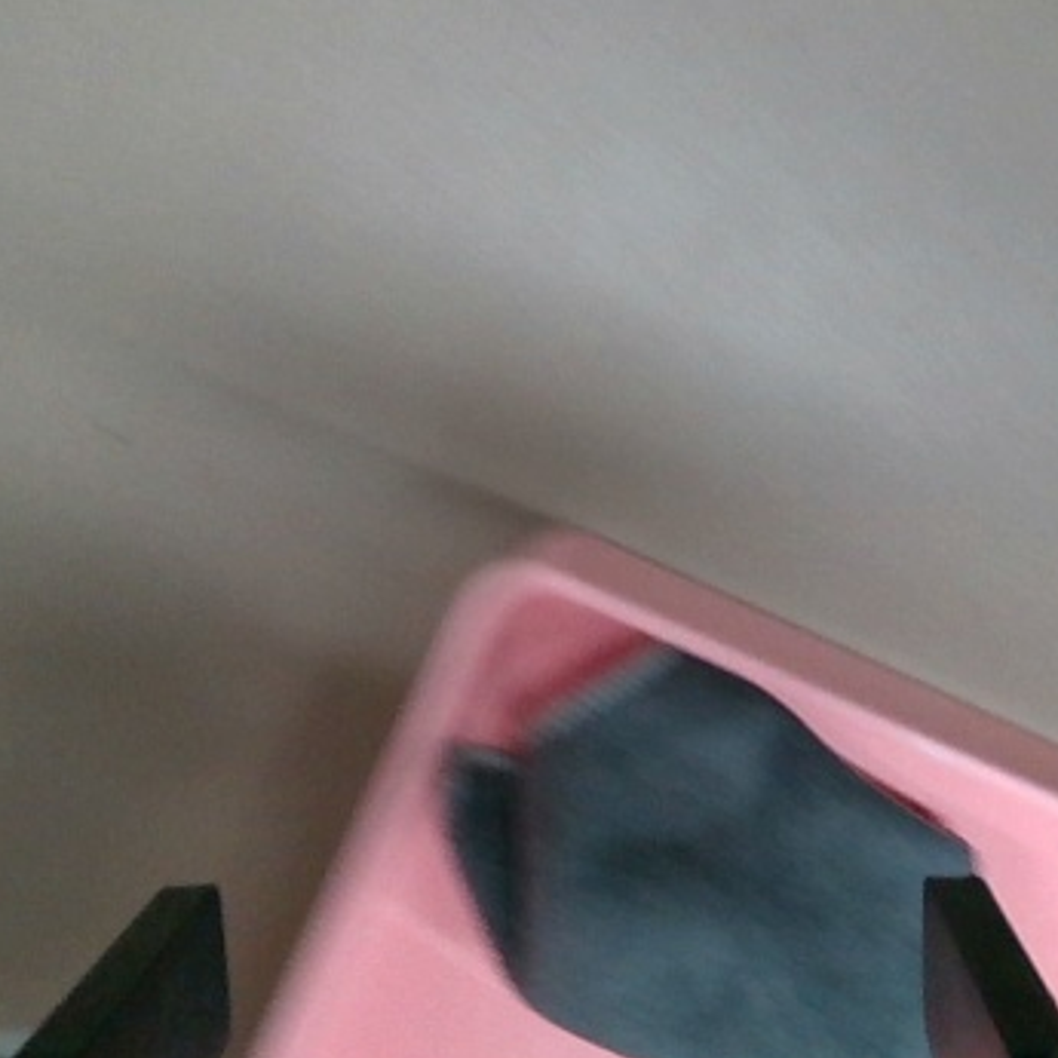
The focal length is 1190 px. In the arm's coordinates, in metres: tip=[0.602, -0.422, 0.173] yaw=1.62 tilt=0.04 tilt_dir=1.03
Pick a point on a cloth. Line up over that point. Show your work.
Cloth: at (694, 887)
Where the gripper would land: (595, 586)
Gap right in the picture ≈ 0.025 m
Gap up in the picture ≈ -0.075 m
Picture right, in the arm's axes = (cos(yaw), sin(yaw)) = (cos(1.62), sin(1.62)) = (-0.049, 0.999)
Picture up, in the arm's axes = (-sin(yaw), cos(yaw)) = (-0.999, -0.049)
Move = gap right * picture right + gap up * picture up = 0.025 * (-0.049, 0.999) + (-0.075) * (-0.999, -0.049) = (0.074, 0.029) m
New position = tip + move = (0.602, -0.422) + (0.074, 0.029) = (0.676, -0.393) m
Length of the move = sqrt(0.074^2 + 0.029^2) = 0.079 m
Lined up before moving (within 0.02 m)? 0.079 >= 0.02, so no
